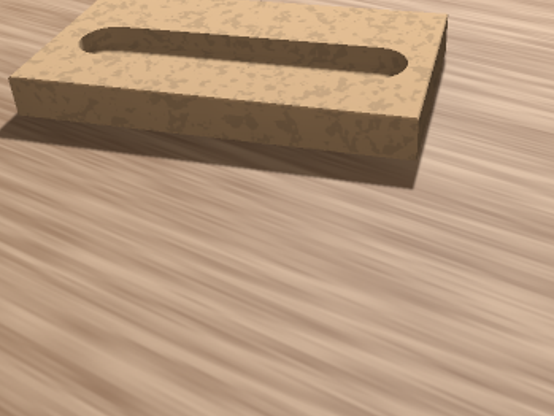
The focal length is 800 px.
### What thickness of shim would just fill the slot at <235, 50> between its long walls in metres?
0.022 meters

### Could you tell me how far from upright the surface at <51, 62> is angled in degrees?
90°

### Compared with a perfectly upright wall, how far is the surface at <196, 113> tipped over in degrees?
0°

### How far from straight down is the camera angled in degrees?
52°

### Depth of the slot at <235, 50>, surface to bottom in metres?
0.007 meters

